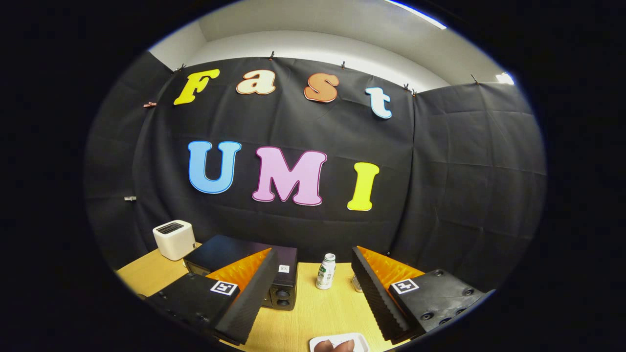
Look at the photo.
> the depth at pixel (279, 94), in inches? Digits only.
28.9
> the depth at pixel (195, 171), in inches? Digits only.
26.9
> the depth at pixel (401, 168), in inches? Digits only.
36.2
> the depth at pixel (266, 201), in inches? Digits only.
30.4
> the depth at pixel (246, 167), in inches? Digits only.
29.2
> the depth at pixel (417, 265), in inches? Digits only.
29.3
